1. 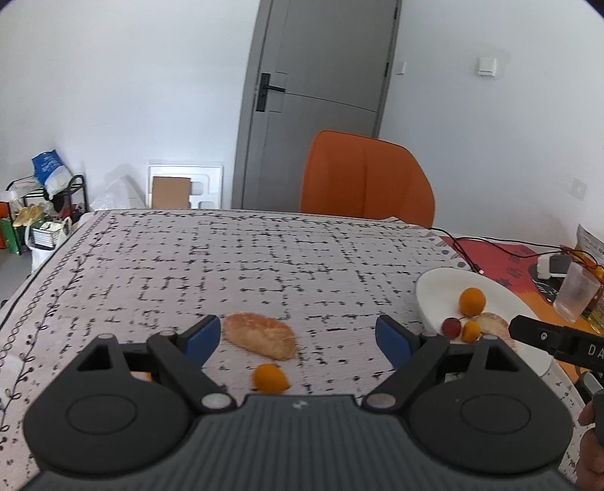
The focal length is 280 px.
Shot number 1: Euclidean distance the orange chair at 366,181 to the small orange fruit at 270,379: 743 mm
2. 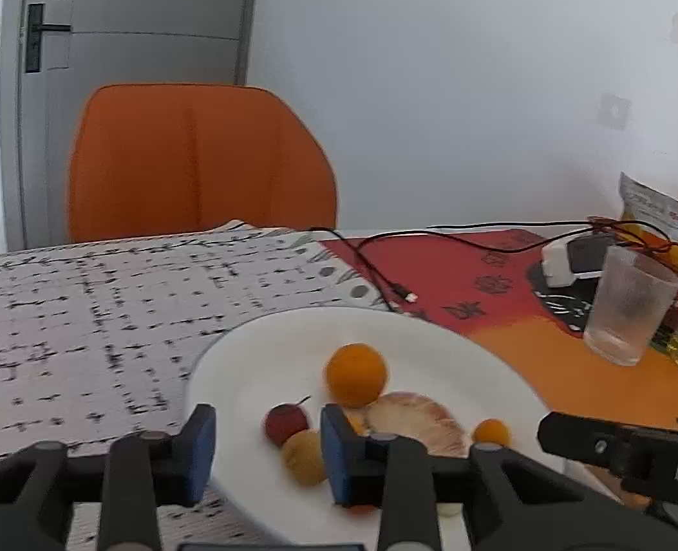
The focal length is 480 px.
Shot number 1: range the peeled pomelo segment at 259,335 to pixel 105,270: 216 mm
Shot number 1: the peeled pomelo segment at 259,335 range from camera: 235 mm
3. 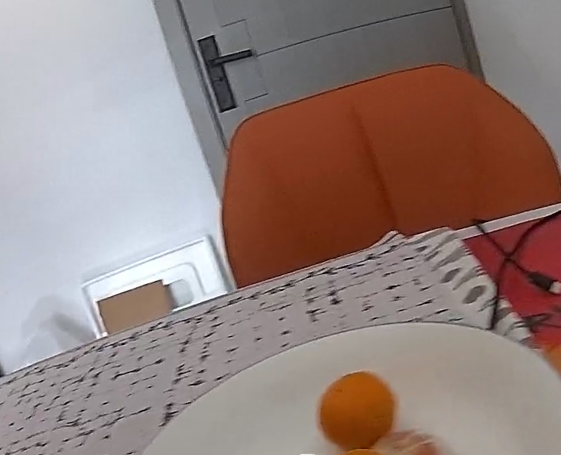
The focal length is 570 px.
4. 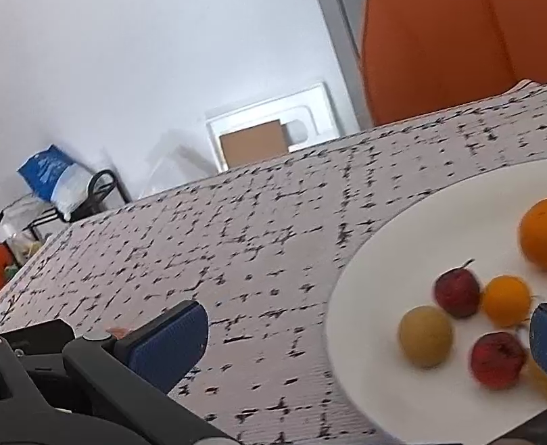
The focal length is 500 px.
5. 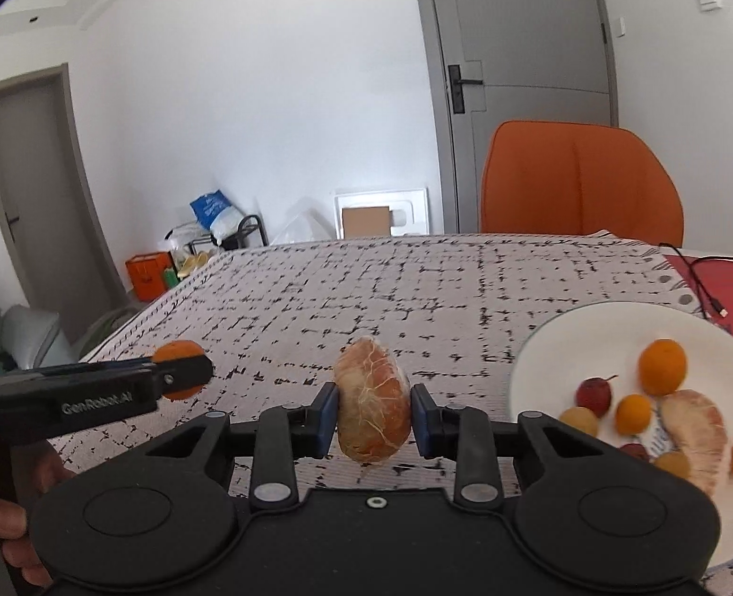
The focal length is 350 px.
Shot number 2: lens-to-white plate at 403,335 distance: 321 mm
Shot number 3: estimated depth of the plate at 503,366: 238 mm
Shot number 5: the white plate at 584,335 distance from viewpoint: 209 mm
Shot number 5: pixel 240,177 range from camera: 1819 mm
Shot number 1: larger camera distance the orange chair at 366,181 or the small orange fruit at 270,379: the orange chair
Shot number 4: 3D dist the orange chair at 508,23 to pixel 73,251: 697 mm
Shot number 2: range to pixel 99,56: 1314 mm
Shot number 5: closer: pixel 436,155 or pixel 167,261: pixel 436,155
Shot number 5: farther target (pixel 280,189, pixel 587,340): pixel 280,189
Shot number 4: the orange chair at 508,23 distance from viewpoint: 679 mm
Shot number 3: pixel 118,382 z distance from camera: 448 mm
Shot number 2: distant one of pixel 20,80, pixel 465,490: pixel 20,80
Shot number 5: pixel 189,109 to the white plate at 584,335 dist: 2199 mm
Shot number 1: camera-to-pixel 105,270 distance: 286 mm
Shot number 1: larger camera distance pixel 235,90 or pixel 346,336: pixel 235,90
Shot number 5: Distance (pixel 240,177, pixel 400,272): 1740 mm
